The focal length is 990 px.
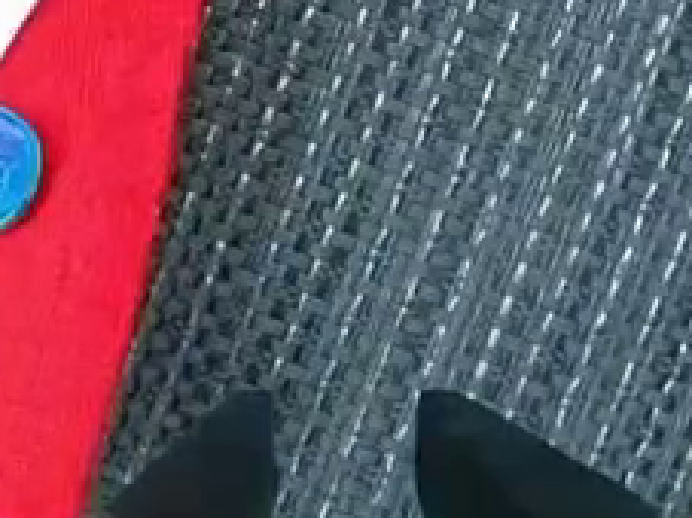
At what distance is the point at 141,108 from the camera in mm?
130

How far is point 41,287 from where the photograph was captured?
0.130 m

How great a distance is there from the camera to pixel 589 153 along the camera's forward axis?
0.153 metres

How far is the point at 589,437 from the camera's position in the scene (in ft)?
0.514

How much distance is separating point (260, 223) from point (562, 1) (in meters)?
0.056

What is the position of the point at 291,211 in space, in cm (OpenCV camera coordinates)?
(-0.9, -0.7, 14.8)

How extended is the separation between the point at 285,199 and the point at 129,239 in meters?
0.027

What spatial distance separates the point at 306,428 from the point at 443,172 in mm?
44

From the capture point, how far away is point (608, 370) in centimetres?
15.6

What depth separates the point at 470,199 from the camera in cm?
15.2

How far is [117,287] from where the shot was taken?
13.1cm

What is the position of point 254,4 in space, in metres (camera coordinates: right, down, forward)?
(-0.014, -0.038, 0.145)

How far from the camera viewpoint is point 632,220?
6.09 inches

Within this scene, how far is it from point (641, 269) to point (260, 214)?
0.059m

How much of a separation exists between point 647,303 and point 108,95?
0.087 metres

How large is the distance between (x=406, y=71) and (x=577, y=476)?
0.079 m

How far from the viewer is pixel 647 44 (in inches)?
6.02

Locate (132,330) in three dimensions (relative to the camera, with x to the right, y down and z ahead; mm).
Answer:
(-29, 10, 133)
